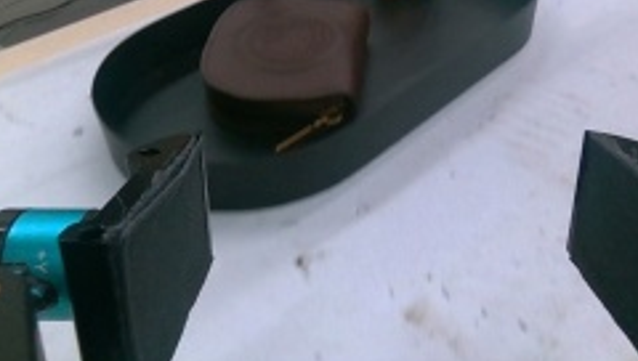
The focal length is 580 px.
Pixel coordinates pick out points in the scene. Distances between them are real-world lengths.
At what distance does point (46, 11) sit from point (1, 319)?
207.3cm

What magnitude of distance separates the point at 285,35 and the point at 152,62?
83 mm

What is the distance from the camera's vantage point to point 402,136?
291 mm

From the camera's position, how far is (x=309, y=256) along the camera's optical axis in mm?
240

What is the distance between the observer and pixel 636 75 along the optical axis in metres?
0.322

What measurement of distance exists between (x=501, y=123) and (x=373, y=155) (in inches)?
2.87

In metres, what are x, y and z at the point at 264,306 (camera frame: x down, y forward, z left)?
(0.048, 0.224, 0.021)

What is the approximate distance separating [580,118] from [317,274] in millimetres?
167

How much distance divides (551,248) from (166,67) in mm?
238

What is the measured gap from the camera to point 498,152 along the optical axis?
28.1 cm

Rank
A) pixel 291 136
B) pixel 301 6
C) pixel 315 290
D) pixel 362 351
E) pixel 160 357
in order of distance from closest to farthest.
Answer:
pixel 160 357, pixel 362 351, pixel 315 290, pixel 291 136, pixel 301 6

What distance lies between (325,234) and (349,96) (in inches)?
2.90

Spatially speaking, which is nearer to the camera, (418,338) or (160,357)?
(160,357)

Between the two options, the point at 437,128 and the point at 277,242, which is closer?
the point at 277,242

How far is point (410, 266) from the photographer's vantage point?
233 millimetres

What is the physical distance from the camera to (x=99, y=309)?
7.5 cm

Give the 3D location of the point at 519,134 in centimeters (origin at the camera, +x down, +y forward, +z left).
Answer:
(-2.4, 29.0, -10.3)

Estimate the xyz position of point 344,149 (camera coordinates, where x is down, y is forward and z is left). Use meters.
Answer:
(-0.014, 0.261, -0.012)

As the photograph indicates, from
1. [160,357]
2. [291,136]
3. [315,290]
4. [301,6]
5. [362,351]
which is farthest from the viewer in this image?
[301,6]

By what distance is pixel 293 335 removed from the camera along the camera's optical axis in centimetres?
21.4

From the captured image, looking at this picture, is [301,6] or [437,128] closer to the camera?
[437,128]

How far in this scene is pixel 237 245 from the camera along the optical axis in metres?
0.248

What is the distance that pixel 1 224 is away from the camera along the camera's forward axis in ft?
0.272
